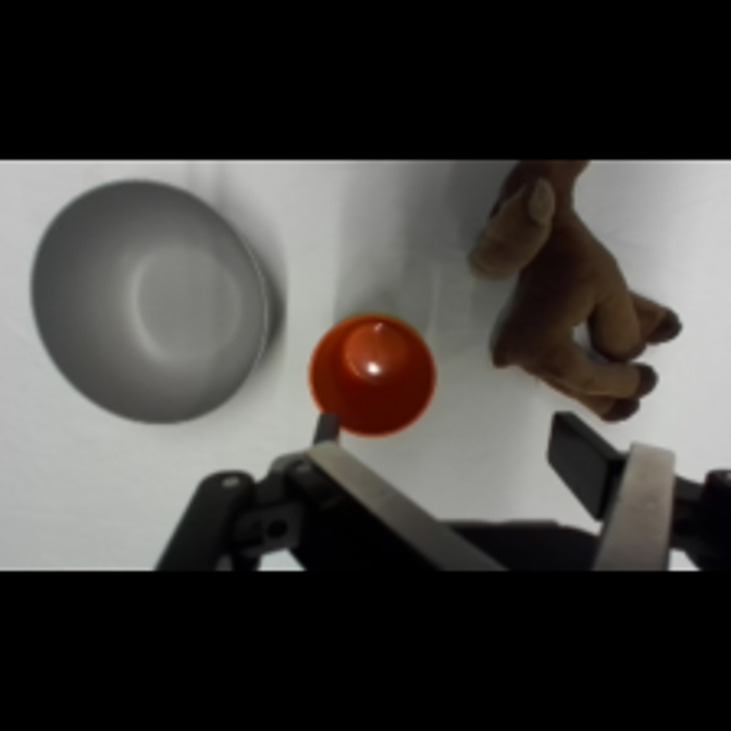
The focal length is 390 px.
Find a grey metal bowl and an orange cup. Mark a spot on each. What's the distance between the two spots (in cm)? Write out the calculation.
Grey metal bowl: pixel (145, 298), depth ≈ 34.3 cm
Orange cup: pixel (370, 370), depth ≈ 33.6 cm
Difference in the image plane ≈ 20.5 cm
Depth difference = 34.3 - 33.6 = 0.7 cm
Distance = √(difference in the image plane² + depth difference²) = √(20.5² + 0.7²) = 20.5 cm
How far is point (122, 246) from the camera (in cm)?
32.0
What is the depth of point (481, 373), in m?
0.34
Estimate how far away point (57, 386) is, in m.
0.37
